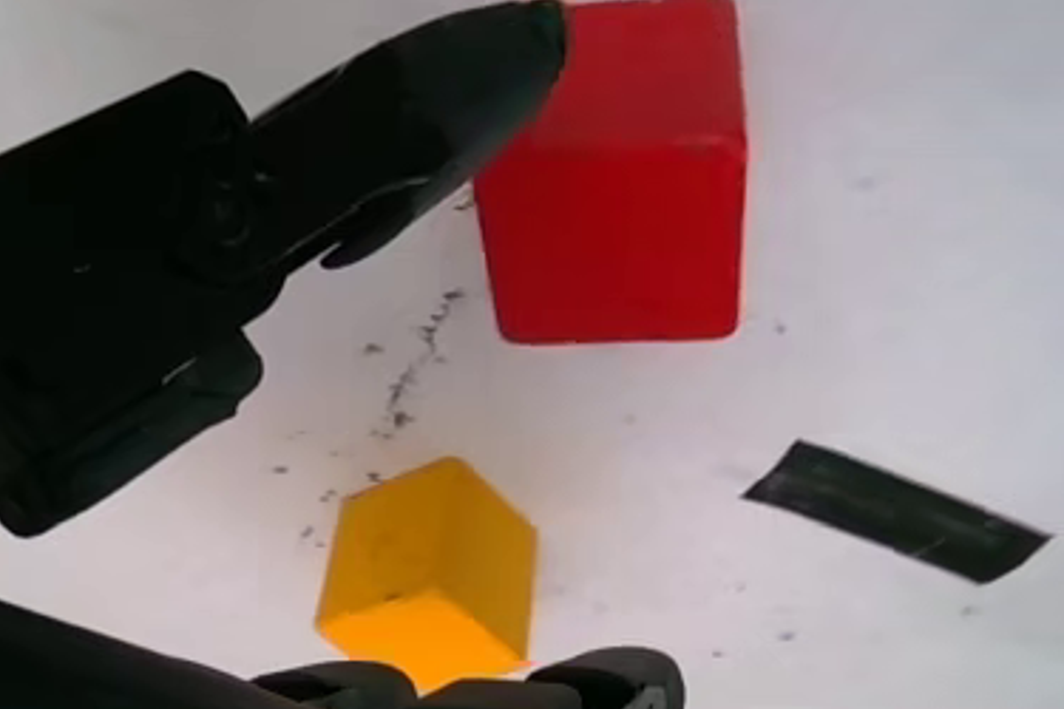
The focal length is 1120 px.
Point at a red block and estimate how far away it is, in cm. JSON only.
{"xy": [619, 168], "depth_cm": 19.6}
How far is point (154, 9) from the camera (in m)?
0.24
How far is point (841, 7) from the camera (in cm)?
21.4
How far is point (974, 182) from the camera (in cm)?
23.7
